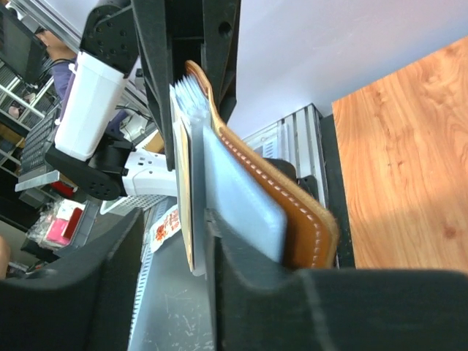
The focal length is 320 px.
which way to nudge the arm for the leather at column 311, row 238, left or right Right, judging by the image.
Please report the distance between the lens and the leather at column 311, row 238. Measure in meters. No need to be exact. Maybe 0.08 m.
